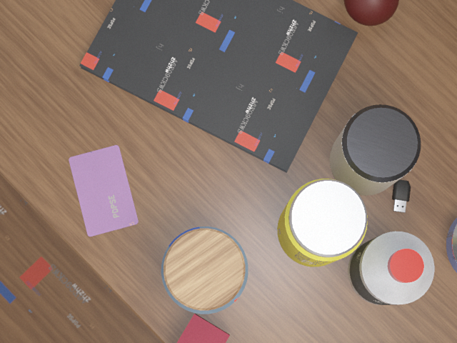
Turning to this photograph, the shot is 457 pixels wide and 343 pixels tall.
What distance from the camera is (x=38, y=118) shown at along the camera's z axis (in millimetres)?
981

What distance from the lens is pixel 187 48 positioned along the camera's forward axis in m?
0.982

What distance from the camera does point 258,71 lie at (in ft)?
3.213

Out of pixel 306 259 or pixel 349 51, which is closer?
pixel 306 259

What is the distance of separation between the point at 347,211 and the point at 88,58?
1.095 ft

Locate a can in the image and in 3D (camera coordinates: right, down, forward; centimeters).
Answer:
(375, 149), at (13.6, -2.0, 86.7)

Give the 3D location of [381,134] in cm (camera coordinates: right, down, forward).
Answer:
(14.3, -3.4, 86.9)

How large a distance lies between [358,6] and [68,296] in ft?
3.419

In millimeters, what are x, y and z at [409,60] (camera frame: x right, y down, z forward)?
(193, -118, 993)

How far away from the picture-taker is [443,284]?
0.958 m

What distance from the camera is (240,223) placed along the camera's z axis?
38.03 inches

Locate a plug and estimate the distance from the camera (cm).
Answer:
[400,195], 96.2 cm

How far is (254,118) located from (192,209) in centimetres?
11.4

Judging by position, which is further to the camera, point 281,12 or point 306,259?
point 281,12

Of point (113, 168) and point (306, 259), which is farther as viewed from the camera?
point (113, 168)

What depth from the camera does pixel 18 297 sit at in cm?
180.2

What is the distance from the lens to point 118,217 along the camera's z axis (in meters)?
0.965

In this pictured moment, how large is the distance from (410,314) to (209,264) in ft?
0.767

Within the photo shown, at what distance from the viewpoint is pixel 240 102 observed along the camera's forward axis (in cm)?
97.4
